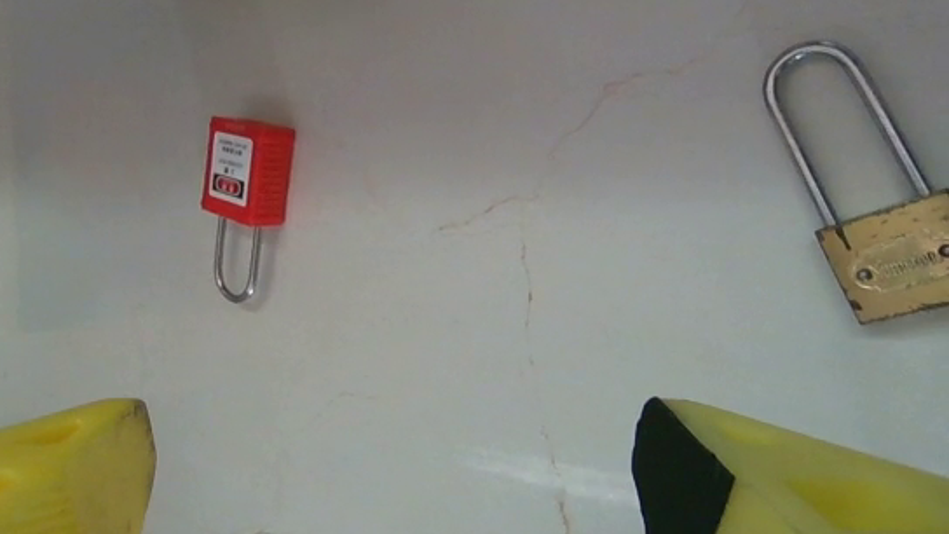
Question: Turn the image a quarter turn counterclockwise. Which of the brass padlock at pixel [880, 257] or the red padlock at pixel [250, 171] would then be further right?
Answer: the brass padlock

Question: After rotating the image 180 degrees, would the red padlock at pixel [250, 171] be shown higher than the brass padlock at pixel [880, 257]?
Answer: no

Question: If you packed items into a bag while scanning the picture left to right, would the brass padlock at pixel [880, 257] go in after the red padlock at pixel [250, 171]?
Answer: yes

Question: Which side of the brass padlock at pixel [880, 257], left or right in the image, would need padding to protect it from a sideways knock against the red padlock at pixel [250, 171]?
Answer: left

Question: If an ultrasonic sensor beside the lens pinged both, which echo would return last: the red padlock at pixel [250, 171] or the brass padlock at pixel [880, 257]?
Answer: the red padlock

